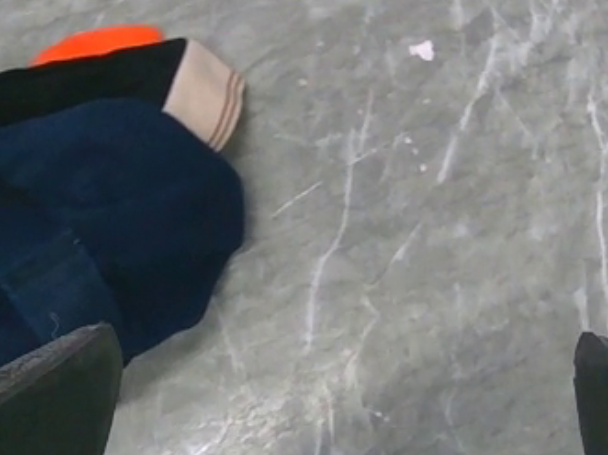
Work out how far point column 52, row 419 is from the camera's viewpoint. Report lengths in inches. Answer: approximately 4.8 in
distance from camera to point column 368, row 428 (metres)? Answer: approximately 0.362 m
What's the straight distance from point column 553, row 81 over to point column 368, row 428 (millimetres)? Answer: approximately 195 mm
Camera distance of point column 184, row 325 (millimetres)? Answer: approximately 342 mm
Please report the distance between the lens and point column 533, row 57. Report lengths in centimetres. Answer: approximately 39.6 cm
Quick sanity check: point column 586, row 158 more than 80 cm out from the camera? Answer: no
